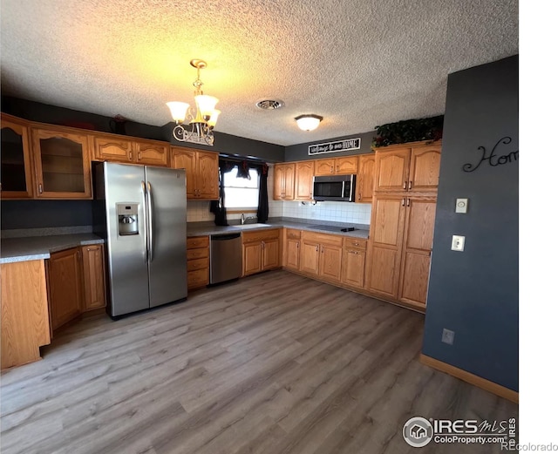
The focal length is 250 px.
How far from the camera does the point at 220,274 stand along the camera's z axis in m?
3.91

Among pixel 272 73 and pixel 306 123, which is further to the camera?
pixel 306 123

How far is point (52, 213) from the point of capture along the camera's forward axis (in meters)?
3.00

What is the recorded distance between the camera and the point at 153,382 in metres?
1.95

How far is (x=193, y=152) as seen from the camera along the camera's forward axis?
3.79 metres

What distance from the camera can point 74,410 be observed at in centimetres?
168

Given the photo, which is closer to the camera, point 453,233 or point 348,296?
point 453,233

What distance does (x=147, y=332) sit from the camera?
8.68 ft

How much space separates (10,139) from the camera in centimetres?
240

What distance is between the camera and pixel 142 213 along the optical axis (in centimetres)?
293

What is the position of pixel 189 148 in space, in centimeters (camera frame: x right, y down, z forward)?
(-133, -117, 377)

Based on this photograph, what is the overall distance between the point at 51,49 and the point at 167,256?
7.10 ft

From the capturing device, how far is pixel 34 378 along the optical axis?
1.97 metres

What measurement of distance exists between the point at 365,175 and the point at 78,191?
12.4 ft

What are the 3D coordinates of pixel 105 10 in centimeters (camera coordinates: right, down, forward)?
(-94, -118, 138)

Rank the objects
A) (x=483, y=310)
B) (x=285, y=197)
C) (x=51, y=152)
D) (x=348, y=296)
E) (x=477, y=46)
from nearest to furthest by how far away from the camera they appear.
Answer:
1. (x=477, y=46)
2. (x=483, y=310)
3. (x=51, y=152)
4. (x=348, y=296)
5. (x=285, y=197)

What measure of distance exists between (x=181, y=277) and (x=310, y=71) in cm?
278

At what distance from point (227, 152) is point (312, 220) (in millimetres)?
2090

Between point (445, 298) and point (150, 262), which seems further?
point (150, 262)

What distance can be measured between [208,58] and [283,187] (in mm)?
3309

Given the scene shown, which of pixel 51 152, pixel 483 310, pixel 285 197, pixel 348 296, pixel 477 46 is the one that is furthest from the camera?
pixel 285 197

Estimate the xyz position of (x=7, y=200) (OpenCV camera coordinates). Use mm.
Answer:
(-2896, -279, 2703)

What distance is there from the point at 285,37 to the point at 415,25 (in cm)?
76
